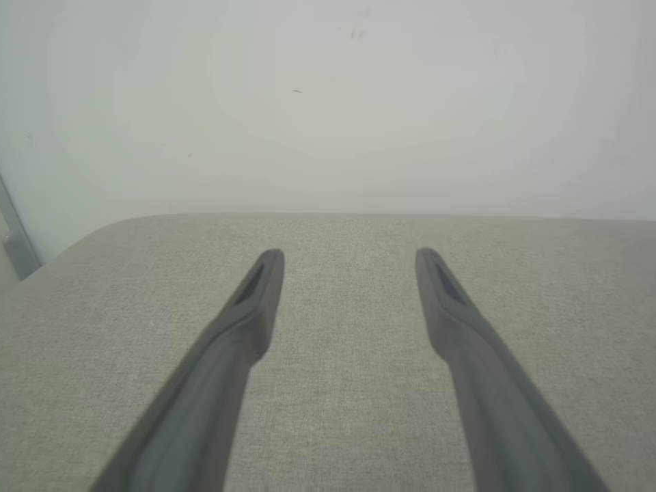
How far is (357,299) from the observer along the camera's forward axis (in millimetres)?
319

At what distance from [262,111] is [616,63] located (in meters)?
0.642

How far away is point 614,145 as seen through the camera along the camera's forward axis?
583 millimetres

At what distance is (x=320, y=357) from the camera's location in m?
0.263

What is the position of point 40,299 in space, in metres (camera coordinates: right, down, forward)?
(-0.289, 0.054, 0.355)

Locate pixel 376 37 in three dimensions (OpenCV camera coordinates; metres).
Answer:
(0.080, -0.348, 0.536)

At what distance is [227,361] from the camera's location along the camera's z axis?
0.070m

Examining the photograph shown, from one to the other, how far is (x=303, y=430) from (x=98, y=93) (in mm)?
688

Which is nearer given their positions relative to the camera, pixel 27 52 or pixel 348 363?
pixel 348 363

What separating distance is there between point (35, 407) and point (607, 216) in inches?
36.22

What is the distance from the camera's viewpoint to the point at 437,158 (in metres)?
0.622

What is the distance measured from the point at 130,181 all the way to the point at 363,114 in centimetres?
48.3

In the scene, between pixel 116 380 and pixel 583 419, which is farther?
pixel 116 380

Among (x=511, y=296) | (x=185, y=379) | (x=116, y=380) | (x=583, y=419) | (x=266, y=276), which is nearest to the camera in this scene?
(x=185, y=379)

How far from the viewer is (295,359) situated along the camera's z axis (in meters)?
0.262

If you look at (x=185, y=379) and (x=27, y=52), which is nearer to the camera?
(x=185, y=379)

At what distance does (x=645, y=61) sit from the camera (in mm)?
509

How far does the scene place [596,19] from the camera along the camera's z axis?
0.489m

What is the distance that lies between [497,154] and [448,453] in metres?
0.571

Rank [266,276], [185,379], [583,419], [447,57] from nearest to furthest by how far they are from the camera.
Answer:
[185,379], [266,276], [583,419], [447,57]

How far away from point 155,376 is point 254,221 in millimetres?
273

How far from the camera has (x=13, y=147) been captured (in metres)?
0.685

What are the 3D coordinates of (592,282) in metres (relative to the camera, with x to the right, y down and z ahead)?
(0.279, 0.039, 0.324)
